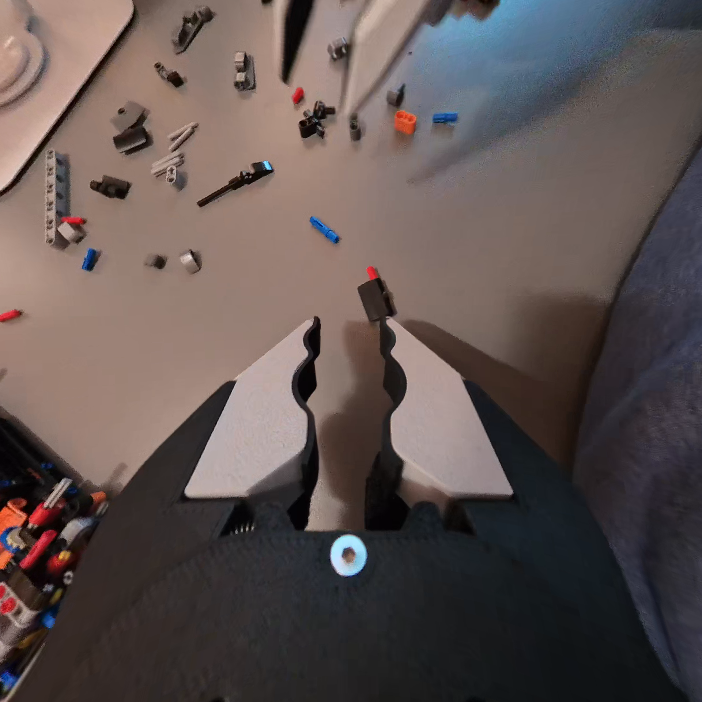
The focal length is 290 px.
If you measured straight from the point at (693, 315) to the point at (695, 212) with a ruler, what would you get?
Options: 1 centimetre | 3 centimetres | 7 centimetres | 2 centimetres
7 centimetres
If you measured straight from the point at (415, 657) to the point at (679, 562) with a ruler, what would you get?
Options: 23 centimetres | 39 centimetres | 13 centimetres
13 centimetres
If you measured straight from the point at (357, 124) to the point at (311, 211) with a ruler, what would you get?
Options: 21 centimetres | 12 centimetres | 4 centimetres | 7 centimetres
7 centimetres
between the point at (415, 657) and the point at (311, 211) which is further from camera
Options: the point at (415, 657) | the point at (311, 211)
the point at (311, 211)
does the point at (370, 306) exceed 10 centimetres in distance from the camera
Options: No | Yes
Yes
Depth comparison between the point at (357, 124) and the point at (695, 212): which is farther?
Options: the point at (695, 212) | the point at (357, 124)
the point at (357, 124)
